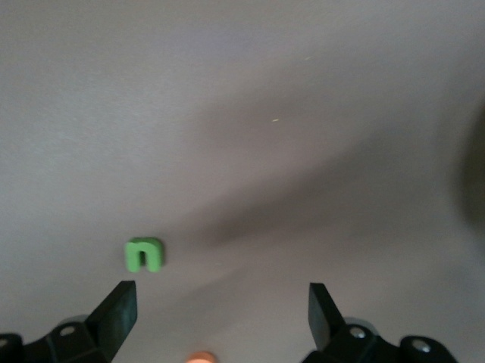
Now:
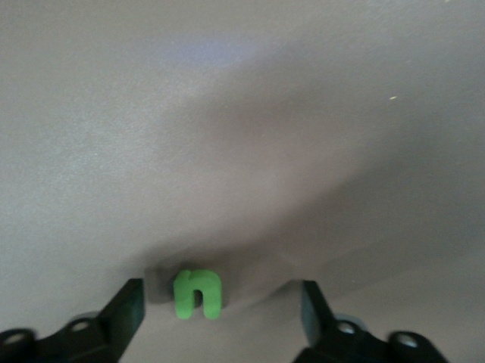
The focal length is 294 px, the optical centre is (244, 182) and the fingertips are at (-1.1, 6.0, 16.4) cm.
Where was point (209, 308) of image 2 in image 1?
[152, 264]
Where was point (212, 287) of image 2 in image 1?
[153, 249]
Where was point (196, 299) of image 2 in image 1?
[141, 258]
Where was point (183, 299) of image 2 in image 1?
[131, 258]
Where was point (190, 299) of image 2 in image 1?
[137, 257]
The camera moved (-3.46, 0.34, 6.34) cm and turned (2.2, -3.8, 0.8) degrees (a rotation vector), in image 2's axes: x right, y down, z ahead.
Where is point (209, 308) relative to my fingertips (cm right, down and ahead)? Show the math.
Same point in image 1: (152, 264)
Lens distortion: small
Without the rotation = (152, 264) rotated by (-2.2, 3.8, -0.8) degrees = (173, 276)
Shift in x = 173 - 209 = -36 px
Pixels from centre = 173 - 244 = -71 px
Depth = (focal length · move right - pixels from centre · move ahead) / shift = (294 · (-3.46) - (-71) · 6.34) / (-36) = (-1017.24 - (-450.14)) / (-36) = -567.1 / (-36) = 15.8 cm
Right of the camera = (x - centre x) · depth / focal length = (209 - 244) · 15.8 / 294 = -1.9 cm
Down from the camera = (y - centre y) · depth / focal length = (308 - 182) · 15.8 / 294 = 6.8 cm
Offset = (right, down, depth) - fingertips = (-1.9, 6.8, 15.8) - (-1.1, 6.0, 16.4) = (-0.8, 0.8, -0.6) cm
Would closing now pinch that exact spot? yes
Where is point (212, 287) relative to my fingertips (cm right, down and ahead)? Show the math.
Same point in image 1: (153, 249)
Lens distortion: small
Without the rotation = (153, 249) rotated by (-2.2, 3.8, -0.8) degrees = (174, 261)
Shift in x = 174 - 212 = -38 px
Pixels from centre = 174 - 244 = -70 px
Depth = (focal length · move right - pixels from centre · move ahead) / shift = (294 · (-3.46) - (-70) · 6.34) / (-38) = (-1017.24 - (-443.8)) / (-38) = -573.44 / (-38) = 15.1 cm
Right of the camera = (x - centre x) · depth / focal length = (212 - 244) · 15.1 / 294 = -1.6 cm
Down from the camera = (y - centre y) · depth / focal length = (287 - 182) · 15.1 / 294 = 5.4 cm
Offset = (right, down, depth) - fingertips = (-1.6, 5.4, 15.1) - (-1.1, 6.0, 16.4) = (-0.5, -0.6, -1.3) cm
Would closing now pinch that exact spot? yes
